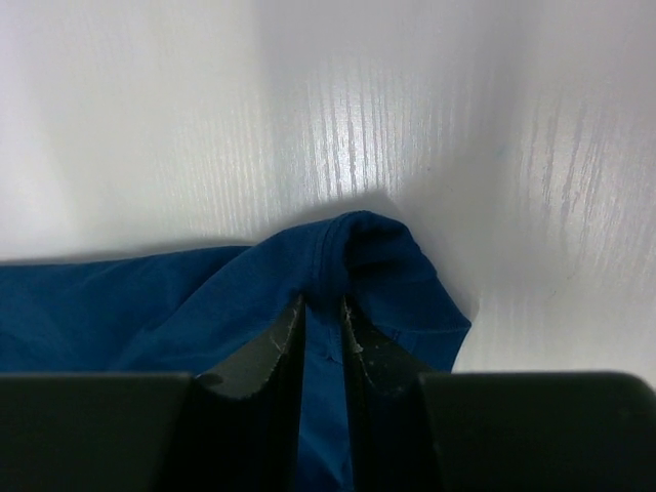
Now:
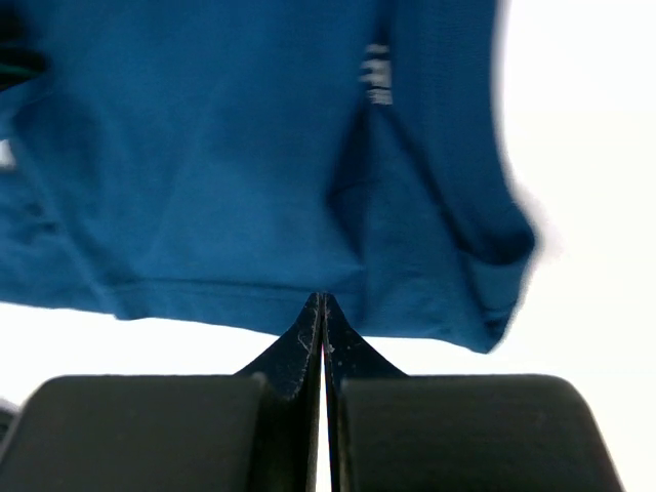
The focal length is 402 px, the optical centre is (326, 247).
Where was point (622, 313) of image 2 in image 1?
out of view
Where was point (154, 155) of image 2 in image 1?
hidden
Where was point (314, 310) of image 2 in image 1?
on the gripper
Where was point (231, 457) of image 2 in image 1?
on the gripper
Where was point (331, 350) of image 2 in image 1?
on the gripper
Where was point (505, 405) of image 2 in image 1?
on the gripper
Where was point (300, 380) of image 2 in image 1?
on the gripper
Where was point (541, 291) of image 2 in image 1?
out of view
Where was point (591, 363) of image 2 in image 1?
out of view
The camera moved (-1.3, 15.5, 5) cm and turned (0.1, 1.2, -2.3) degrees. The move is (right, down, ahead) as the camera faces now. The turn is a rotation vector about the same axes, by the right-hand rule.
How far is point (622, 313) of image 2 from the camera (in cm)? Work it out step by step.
Match in image 1: out of view, so can't triangulate
Depth ≈ 15.3 cm
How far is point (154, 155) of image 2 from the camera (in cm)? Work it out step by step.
Match in image 1: hidden, so can't triangulate
Depth ≈ 20.0 cm
